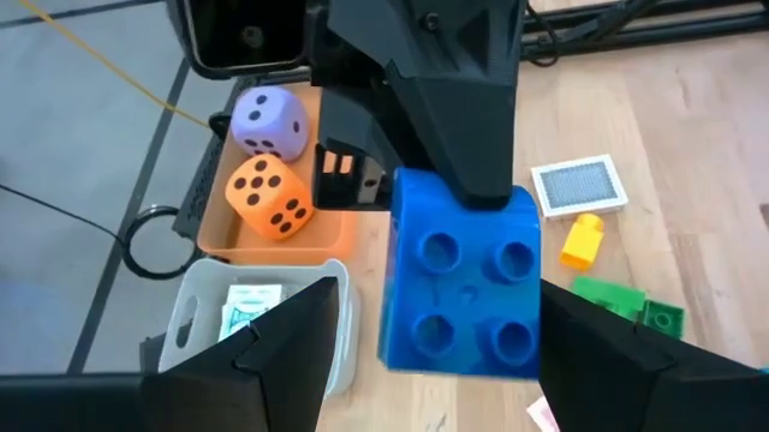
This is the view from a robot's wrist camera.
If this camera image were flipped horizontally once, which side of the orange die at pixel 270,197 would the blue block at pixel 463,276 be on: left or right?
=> Left
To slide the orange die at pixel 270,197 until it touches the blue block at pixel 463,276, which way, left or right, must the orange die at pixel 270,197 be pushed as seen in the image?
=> Right
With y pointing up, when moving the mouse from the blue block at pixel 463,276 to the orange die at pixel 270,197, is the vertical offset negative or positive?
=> Positive
